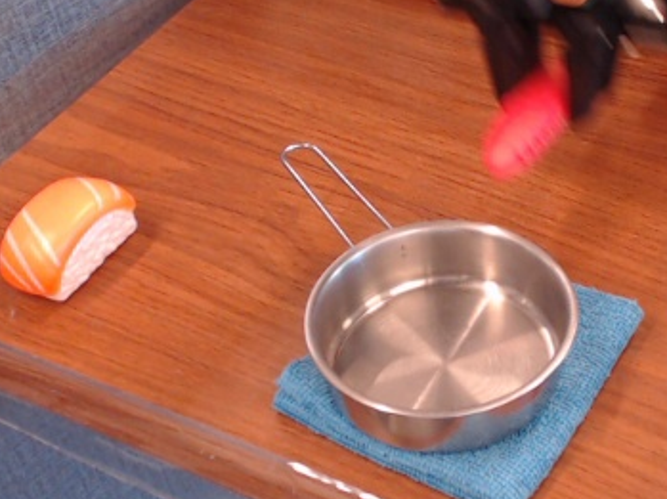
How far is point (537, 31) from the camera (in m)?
0.474
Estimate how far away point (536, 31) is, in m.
0.472
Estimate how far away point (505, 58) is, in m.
0.457
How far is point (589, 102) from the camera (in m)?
0.454
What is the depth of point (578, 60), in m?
0.442
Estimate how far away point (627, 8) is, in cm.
43.9
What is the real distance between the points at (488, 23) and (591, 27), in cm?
4.3
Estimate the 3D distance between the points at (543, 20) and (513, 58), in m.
0.019
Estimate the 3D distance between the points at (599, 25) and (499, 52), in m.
0.046
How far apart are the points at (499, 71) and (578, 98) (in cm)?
3.4
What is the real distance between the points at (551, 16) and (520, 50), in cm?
2.2
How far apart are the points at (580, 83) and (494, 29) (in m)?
0.039
